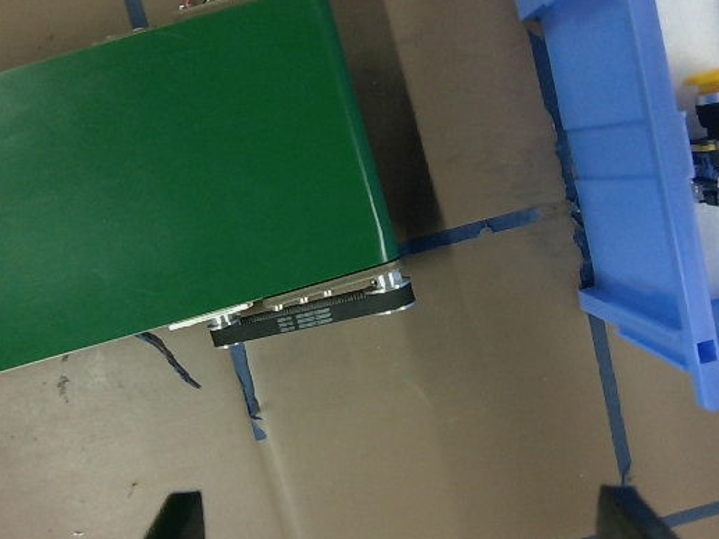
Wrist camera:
Of the spot at pixel <77, 471> and the spot at pixel <365, 306>, nearest the camera position is the spot at pixel <365, 306>.
In camera coordinates, the spot at pixel <42, 43> has a depth of 39 centimeters.
The nearer to the camera, of the spot at pixel <643, 49> and the spot at pixel <121, 156>, is the spot at pixel <643, 49>.
The distance between the lens and the spot at pixel <430, 185> is 42 centimeters.
The spot at pixel <38, 264> is at a depth of 34 centimeters.
The distance from the spot at pixel <365, 306> to the spot at pixel <77, 471> is 24 centimeters.
